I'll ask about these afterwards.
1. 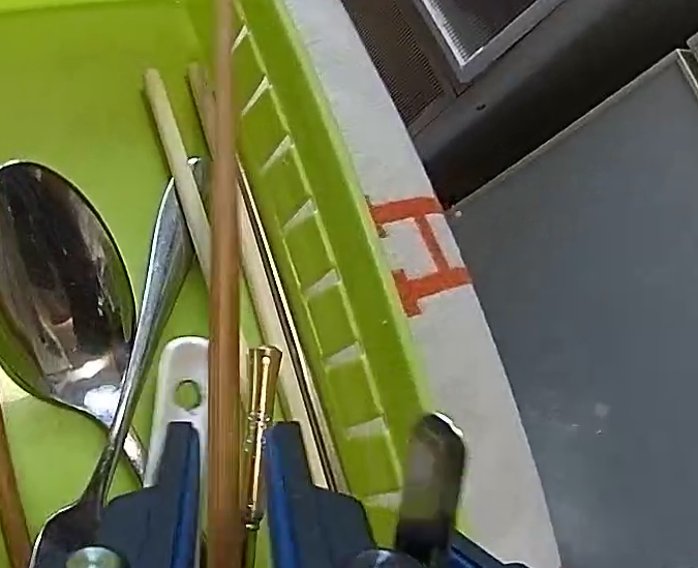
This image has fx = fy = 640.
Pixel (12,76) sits 17.2 centimeters from the camera.
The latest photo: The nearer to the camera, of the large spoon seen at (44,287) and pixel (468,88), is the large spoon seen at (44,287).
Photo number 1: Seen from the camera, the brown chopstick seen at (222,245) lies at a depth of 14.8 centimeters.
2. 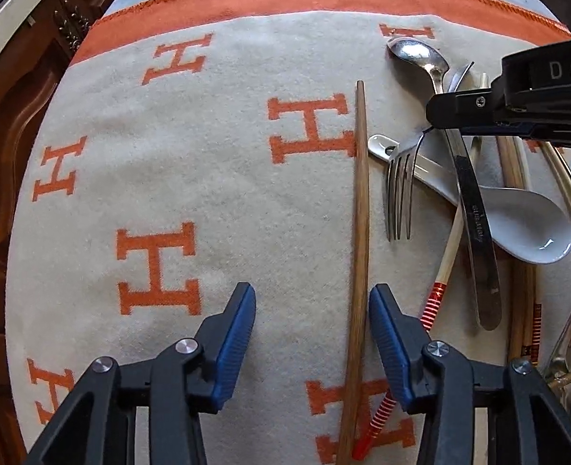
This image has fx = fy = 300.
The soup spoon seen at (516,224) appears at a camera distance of 11.8 centimeters.
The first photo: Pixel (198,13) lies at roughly 20.5 centimeters from the camera.
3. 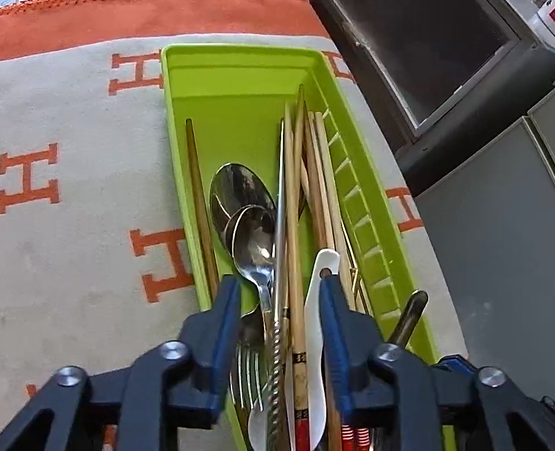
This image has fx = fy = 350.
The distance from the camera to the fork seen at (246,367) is 17.8 centimeters.
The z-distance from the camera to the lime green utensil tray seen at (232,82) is 23.7 centimeters.
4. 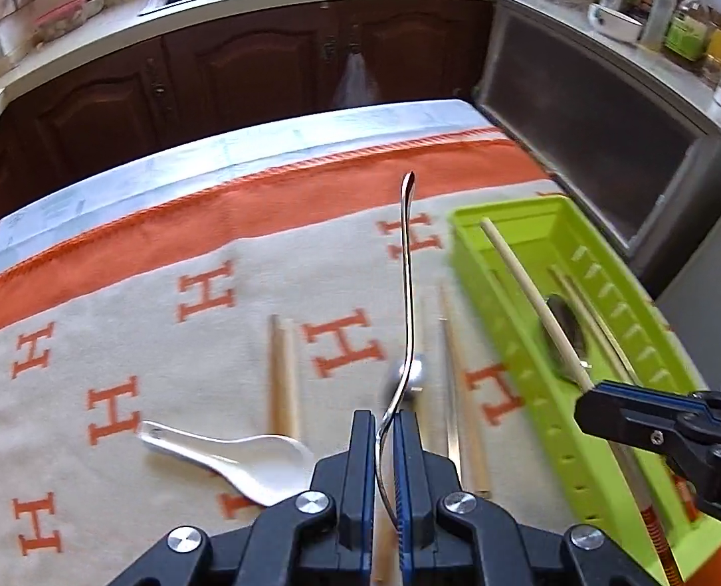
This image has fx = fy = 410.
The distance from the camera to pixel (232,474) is 21.6 centimeters.
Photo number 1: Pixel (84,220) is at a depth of 14.5 centimeters.
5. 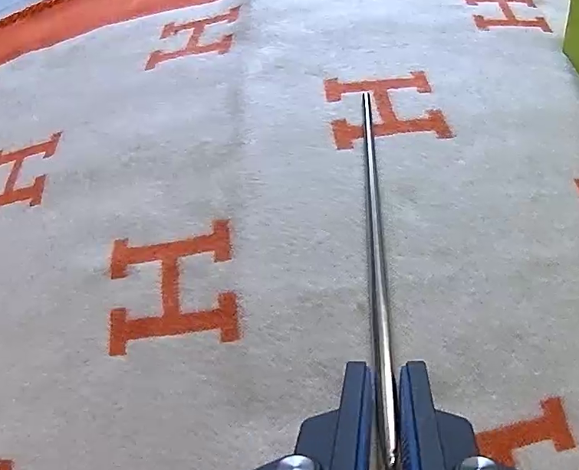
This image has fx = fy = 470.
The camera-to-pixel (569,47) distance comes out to 19.6 centimeters.
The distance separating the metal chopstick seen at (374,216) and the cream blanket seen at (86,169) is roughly 12.5 centimeters.
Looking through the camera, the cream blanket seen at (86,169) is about 19.1 centimeters away.
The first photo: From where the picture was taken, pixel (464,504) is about 20.3 centimeters away.
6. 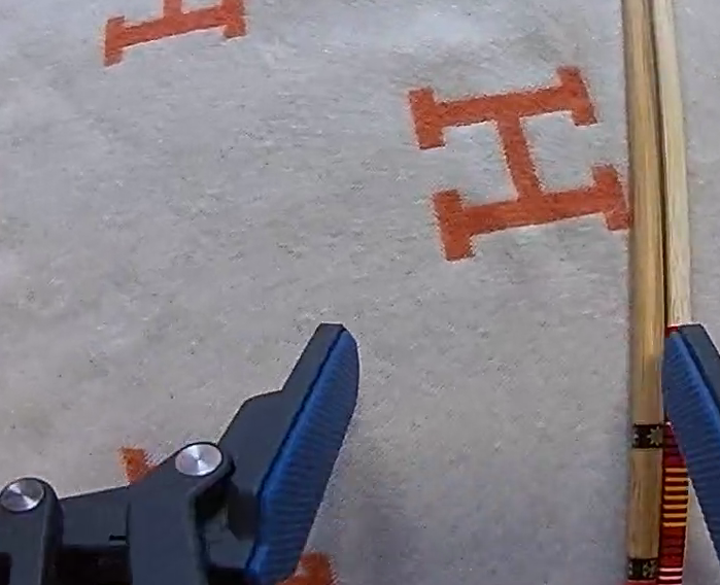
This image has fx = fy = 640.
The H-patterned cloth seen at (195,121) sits 16.1 centimeters from the camera.
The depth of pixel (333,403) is 11.1 centimeters.
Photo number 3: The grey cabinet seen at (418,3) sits 52.7 centimeters from the camera.
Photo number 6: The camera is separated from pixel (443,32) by 15.6 centimeters.
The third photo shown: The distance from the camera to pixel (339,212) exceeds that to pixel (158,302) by 3.1 centimeters.
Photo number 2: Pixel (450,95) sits 12.1 centimeters from the camera.
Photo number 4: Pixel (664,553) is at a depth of 17.3 centimeters.
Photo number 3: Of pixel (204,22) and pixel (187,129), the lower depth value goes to pixel (187,129).
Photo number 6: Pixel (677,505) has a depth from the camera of 12.3 centimeters.
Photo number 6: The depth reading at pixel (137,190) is 15.9 centimeters.
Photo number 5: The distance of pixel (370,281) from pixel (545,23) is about 19.5 centimeters.
